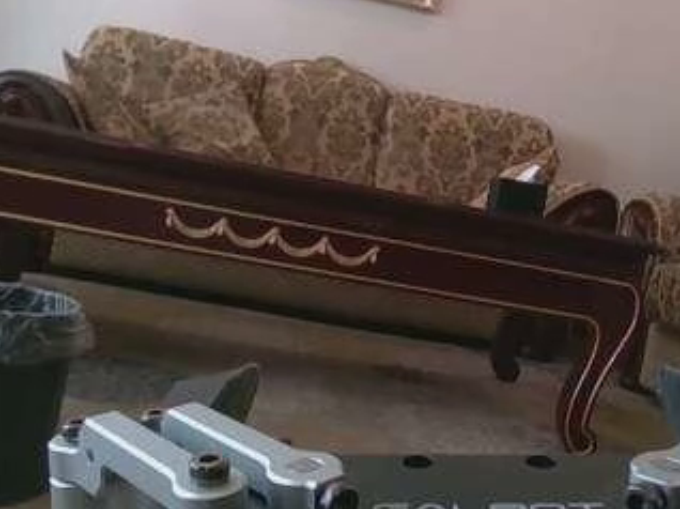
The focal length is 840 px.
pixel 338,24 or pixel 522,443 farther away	pixel 338,24
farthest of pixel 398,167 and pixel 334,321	pixel 398,167
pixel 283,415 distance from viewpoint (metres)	1.82
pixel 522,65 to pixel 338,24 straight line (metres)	0.88
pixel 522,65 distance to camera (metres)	3.86
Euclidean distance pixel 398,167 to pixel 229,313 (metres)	1.05
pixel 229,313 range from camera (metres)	2.89
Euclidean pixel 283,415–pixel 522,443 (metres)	0.55
